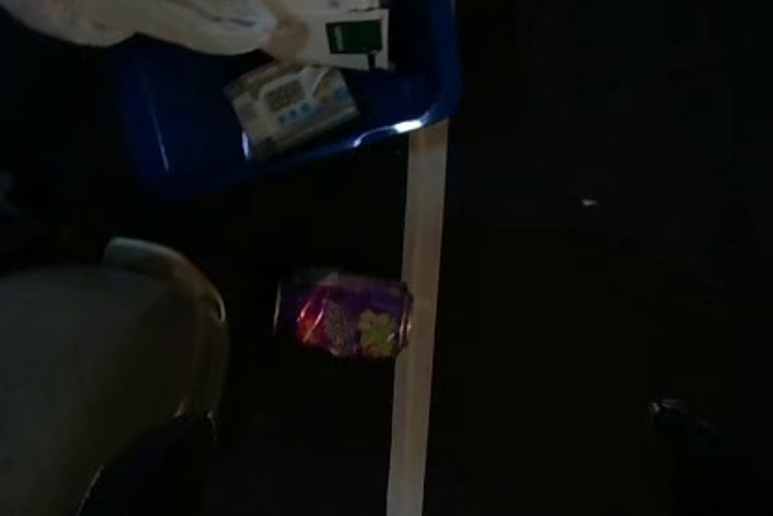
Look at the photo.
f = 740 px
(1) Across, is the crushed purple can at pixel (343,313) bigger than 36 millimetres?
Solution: yes
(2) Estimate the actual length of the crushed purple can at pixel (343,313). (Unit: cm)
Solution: 10.3 centimetres
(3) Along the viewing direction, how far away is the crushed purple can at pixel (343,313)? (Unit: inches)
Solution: 22.3 inches
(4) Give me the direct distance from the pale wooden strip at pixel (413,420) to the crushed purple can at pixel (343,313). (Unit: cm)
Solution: 12.5 centimetres
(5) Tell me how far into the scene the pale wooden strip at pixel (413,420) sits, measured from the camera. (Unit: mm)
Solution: 627 millimetres
